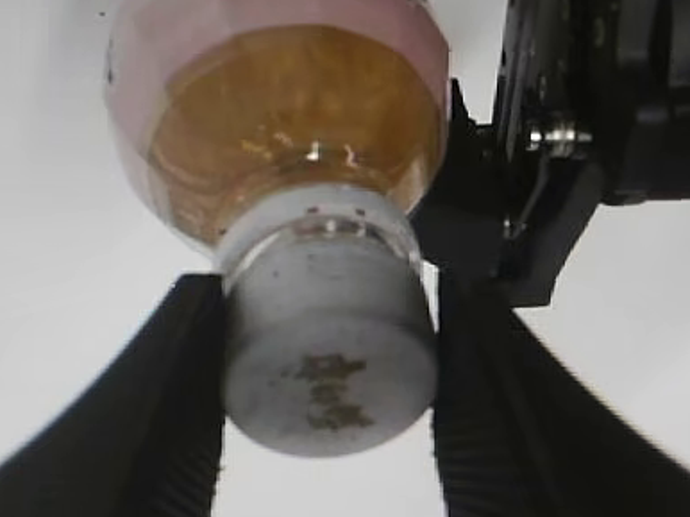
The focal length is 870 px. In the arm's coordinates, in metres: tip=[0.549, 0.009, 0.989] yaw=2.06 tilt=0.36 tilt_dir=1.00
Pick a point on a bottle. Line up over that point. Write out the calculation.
Bottle: pixel (286, 106)
Going straight down, the gripper lands at: (333, 346)
Gap right in the picture ~ -0.001 m
Gap up in the picture ~ 0.017 m
Picture right, in the arm's axes = (cos(yaw), sin(yaw)) = (cos(2.06), sin(2.06)) = (-0.470, 0.883)
Picture up, in the arm's axes = (-sin(yaw), cos(yaw)) = (-0.883, -0.470)
Move = gap right * picture right + gap up * picture up = -0.001 * (-0.470, 0.883) + 0.017 * (-0.883, -0.470) = (-0.015, -0.009) m
New position = tip + move = (0.549, 0.009) + (-0.015, -0.009) = (0.534, 0.000) m
Distance to move = sqrt((-0.015)**2 + (-0.009)**2) = 0.017 m
Lined up to begin with (within 0.02 m)? 0.017 < 0.02, so yes
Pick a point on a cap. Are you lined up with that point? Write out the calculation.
Cap: pixel (329, 374)
Going straight down, the gripper lands at: (333, 346)
Gap right in the picture ~ -0.002 m
Gap up in the picture ~ 0.009 m (measured parallel to the ground, though from here the point appears below the landing spot)
Picture right, in the arm's axes = (cos(yaw), sin(yaw)) = (cos(2.06), sin(2.06)) = (-0.470, 0.883)
Picture up, in the arm's axes = (-sin(yaw), cos(yaw)) = (-0.883, -0.470)
Move = gap right * picture right + gap up * picture up = -0.002 * (-0.470, 0.883) + 0.009 * (-0.883, -0.470) = (-0.007, -0.006) m
New position = tip + move = (0.549, 0.009) + (-0.007, -0.006) = (0.542, 0.003) m
Distance to move = sqrt((-0.007)**2 + (-0.006)**2) = 0.009 m
Lined up (within 0.02 m)? 0.009 < 0.02, so yes
